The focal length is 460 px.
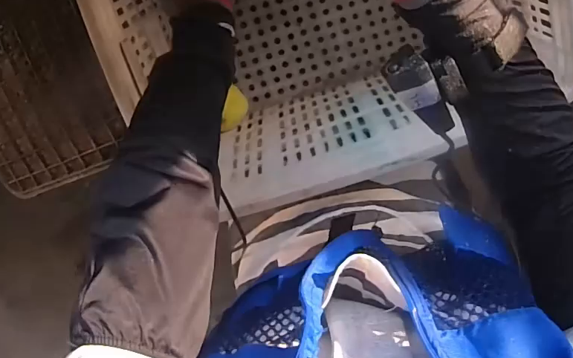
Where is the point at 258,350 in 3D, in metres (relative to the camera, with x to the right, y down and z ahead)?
(-0.020, 0.114, 0.286)

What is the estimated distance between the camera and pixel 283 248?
0.635m

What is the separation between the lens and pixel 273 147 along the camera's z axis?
0.621 meters

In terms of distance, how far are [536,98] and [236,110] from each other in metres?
0.491

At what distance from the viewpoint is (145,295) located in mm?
278

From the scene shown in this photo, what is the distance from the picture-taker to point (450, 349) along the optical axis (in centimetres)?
23.7

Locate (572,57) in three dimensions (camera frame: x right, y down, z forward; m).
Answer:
(0.355, -0.134, 0.474)

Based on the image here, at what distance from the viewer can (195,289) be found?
30.9cm

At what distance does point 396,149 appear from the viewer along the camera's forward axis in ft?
1.750

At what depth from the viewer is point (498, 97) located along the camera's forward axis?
30.9cm

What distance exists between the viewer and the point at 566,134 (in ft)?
1.001

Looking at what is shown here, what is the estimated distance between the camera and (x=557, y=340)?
0.728 ft

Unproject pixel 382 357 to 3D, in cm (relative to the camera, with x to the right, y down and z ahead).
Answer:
(5.6, 11.5, 26.8)
